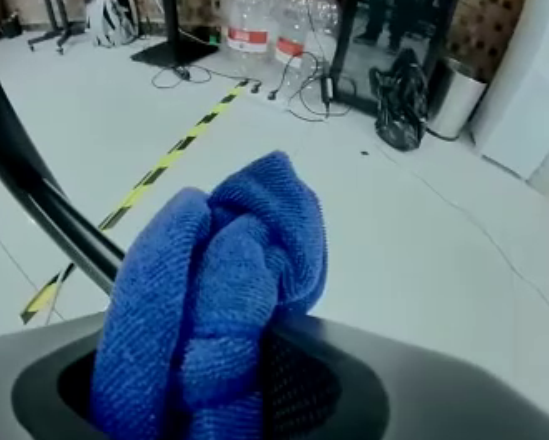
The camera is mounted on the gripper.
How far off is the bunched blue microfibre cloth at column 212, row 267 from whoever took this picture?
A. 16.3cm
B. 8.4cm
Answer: B
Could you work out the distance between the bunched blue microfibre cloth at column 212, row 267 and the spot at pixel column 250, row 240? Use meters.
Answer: 0.017m
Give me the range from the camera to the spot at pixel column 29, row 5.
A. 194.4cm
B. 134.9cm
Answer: B
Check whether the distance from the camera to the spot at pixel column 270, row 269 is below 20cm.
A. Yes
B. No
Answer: A
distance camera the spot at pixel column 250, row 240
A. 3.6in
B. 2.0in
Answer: A
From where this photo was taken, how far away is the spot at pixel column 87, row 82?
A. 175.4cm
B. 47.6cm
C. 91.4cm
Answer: C
